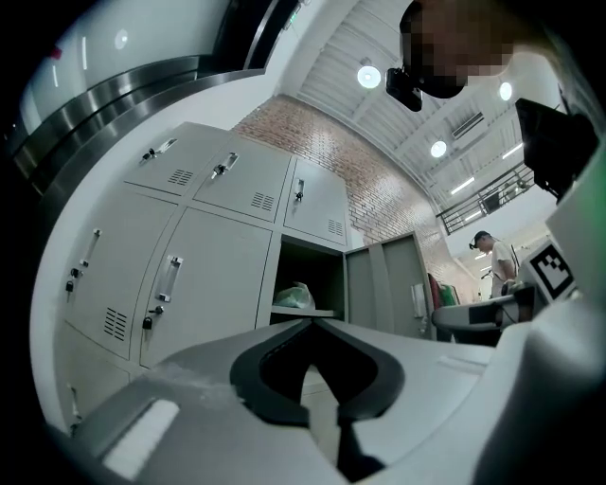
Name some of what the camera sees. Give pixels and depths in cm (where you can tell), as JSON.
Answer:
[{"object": "person", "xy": [496, 265]}, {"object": "bag", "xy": [294, 297], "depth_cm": 45.9}]

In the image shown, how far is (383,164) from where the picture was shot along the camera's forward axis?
265.2 cm

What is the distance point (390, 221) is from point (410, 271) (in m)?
1.591

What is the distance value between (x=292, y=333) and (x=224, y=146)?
0.692m

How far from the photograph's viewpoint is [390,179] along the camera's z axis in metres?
2.422

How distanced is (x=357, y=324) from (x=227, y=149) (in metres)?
0.799

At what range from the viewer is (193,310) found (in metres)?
0.253

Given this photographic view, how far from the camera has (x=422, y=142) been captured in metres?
2.988

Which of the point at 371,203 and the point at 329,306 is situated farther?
the point at 371,203

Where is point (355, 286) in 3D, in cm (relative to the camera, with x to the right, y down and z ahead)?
(16.6, 14.0, 44.8)

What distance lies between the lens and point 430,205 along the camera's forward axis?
3513mm

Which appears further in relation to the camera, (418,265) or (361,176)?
(361,176)

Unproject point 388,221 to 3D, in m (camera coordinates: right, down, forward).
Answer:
(1.049, -0.291, 1.639)

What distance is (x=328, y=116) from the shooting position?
2.681 metres

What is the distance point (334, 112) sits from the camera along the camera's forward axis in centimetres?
272.8

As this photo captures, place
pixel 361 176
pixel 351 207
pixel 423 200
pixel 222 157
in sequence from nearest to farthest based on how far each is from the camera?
pixel 222 157 < pixel 351 207 < pixel 361 176 < pixel 423 200

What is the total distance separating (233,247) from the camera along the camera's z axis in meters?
0.353

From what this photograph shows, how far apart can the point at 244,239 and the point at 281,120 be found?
215.6 cm
